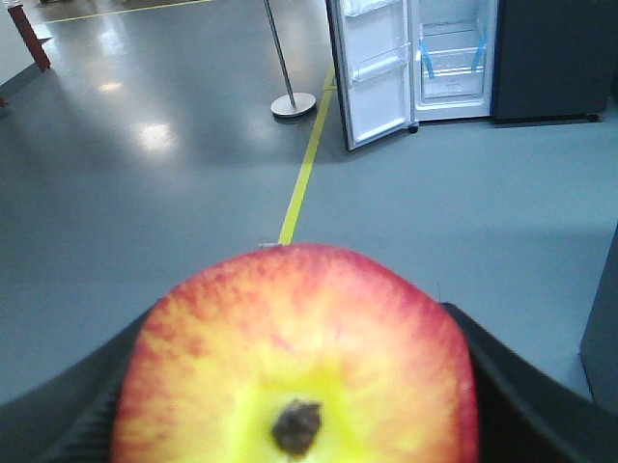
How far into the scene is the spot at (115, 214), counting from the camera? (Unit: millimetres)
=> 2288
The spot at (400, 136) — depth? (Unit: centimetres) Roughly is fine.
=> 237
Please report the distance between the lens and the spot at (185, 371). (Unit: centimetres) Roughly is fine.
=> 8
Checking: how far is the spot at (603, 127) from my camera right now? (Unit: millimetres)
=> 2106
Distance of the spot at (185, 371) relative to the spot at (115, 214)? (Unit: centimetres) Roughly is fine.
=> 238
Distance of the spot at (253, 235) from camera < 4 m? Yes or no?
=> yes
